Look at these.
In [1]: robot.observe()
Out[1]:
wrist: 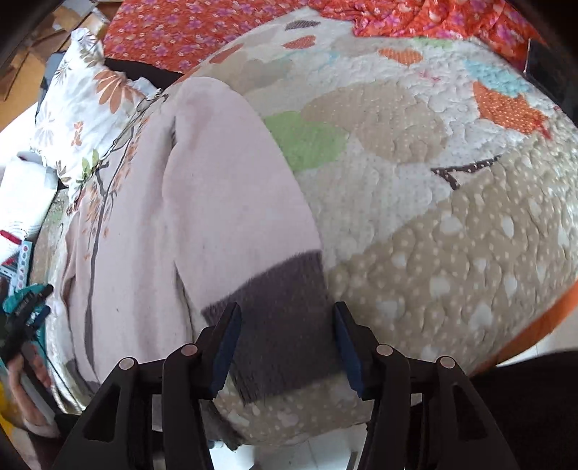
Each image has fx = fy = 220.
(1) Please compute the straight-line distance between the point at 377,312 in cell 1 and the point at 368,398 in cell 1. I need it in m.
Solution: 0.050 m
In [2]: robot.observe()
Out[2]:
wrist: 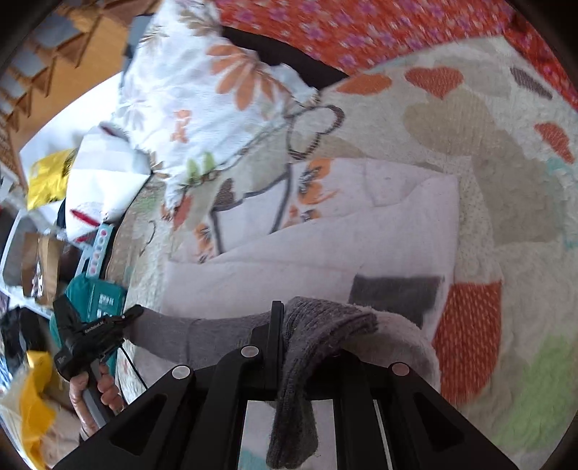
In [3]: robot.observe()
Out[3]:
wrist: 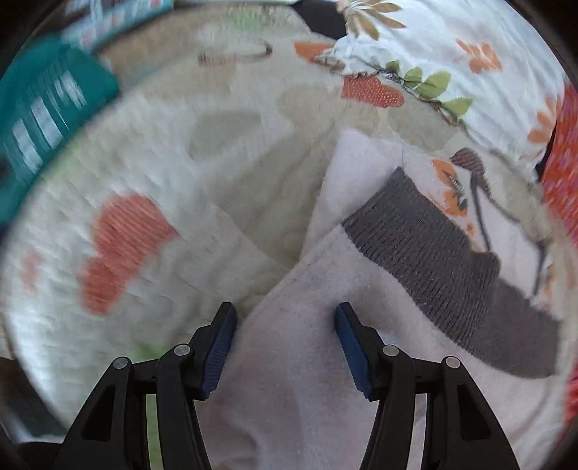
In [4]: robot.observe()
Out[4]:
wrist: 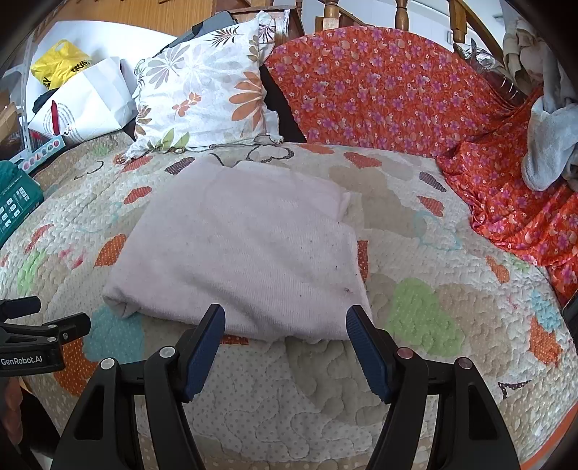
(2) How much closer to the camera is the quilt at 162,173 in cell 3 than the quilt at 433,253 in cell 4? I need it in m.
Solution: 0.099 m
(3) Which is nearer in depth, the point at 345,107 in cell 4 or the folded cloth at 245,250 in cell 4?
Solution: the folded cloth at 245,250 in cell 4
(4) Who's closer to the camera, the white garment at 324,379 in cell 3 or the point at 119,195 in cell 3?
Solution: the white garment at 324,379 in cell 3
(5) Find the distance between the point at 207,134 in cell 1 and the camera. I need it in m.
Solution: 0.184 m
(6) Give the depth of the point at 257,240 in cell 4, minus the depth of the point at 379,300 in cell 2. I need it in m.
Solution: 0.029 m
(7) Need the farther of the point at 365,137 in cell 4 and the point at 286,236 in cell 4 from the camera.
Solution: the point at 365,137 in cell 4
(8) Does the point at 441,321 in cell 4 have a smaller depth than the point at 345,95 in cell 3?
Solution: yep
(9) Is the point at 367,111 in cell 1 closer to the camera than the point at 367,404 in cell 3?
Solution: nope
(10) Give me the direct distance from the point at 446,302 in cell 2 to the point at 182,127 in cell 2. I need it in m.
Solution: 0.488 m
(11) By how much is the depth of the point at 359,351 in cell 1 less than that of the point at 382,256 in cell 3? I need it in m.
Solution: 0.043 m
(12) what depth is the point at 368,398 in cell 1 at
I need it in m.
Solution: 0.061 m
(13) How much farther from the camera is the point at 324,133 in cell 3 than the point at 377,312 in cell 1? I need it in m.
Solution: 0.075 m
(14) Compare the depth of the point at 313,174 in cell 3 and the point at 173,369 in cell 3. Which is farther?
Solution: the point at 313,174 in cell 3
